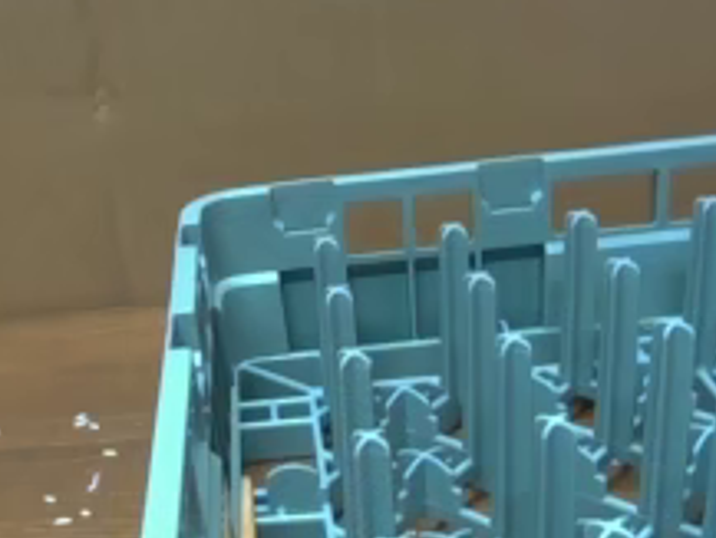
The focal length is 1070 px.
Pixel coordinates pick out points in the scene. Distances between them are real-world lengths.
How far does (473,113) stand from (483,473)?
22.4 centimetres

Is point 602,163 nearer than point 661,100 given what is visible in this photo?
Yes

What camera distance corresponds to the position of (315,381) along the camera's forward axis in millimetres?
499

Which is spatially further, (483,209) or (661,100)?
(661,100)

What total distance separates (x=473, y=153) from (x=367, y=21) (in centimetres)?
9.2

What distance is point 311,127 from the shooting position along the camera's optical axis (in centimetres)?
59.4

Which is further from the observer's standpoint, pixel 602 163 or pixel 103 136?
pixel 103 136

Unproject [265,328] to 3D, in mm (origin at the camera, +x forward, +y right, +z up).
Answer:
(504, -45, -28)

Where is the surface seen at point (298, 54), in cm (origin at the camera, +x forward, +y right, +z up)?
(57.9, -3.3, 11.3)

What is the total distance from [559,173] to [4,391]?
0.970 feet

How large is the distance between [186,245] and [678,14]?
0.972 ft

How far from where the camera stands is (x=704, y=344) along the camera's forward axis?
1.629 feet

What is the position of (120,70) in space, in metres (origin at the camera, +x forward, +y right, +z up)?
(0.581, -0.131, 0.108)

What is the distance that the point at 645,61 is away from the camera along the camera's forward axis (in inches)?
23.00

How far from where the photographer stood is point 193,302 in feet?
1.238

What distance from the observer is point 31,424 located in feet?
1.661

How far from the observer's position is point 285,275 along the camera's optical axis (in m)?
0.505

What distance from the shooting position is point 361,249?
0.525 m

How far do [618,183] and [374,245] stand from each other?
0.382 feet

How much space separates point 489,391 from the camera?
1.443 ft

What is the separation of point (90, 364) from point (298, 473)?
0.587 feet
